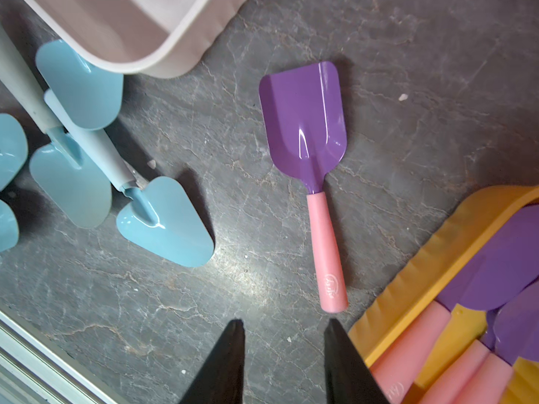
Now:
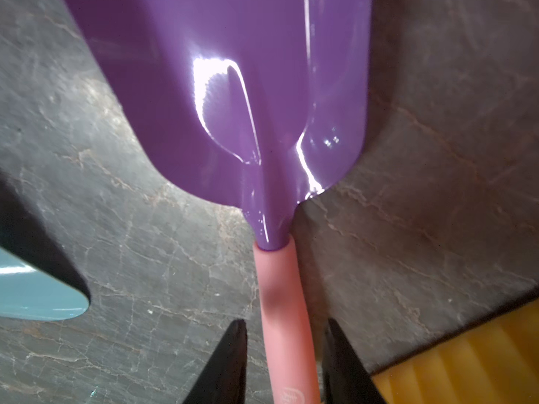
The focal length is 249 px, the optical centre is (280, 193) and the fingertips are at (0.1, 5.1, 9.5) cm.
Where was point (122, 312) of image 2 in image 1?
[229, 259]
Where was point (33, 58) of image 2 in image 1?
[227, 127]
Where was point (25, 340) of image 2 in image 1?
[162, 292]
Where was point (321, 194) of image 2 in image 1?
[333, 169]
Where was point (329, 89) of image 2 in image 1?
[332, 125]
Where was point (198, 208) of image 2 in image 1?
[280, 184]
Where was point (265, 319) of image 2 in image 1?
[313, 235]
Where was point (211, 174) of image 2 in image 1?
[289, 164]
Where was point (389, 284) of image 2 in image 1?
[373, 220]
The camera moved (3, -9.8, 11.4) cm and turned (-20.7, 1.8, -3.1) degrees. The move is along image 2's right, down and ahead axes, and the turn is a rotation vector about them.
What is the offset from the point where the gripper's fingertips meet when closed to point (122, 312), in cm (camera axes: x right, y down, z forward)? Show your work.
Match in image 1: (229, 259)
Lens distortion: small
Corrected for the turn = (229, 259) rotated by (20.7, -1.8, 3.1) degrees = (221, 165)
Disparity in y = 165 - 312 = -147 px
Pixels from centre = 165 - 193 = -28 px
Depth = (focal length * move down - pixels from centre * move ahead) / disparity = (249 * (-9.8) - (-28) * 11.4) / (-147) = (-2440.2 - (-319.2)) / (-147) = -2121 / (-147) = 14.4 cm
Right of the camera ≈ -9.2 cm
Down from the camera ≈ 6.4 cm
From the fingertips = (right, down, depth) - fingertips = (-9.2, 6.4, 14.4) - (0.1, 5.1, 9.5) = (-9.3, 1.3, 4.9) cm
Is that point where the fingertips would close? no
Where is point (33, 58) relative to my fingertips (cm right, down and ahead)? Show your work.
Match in image 1: (227, 127)
Lens distortion: small
Corrected for the turn = (227, 127) rotated by (20.7, -1.8, 3.1) degrees = (215, 10)
Disparity in x = 215 - 33 = 182 px
Pixels from centre = 215 - 280 = -65 px
Depth = (focal length * move right - pixels from centre * move ahead) / disparity = (249 * 3 - (-65) * 11.4) / 182 = (747 - (-741)) / 182 = 1488 / 182 = 8.2 cm
Right of the camera ≈ -8.2 cm
Down from the camera ≈ -4.2 cm
From the fingertips = (right, down, depth) - fingertips = (-8.2, -4.2, 8.2) - (0.1, 5.1, 9.5) = (-8.3, -9.3, -1.3) cm
Is that point where the fingertips would close? no
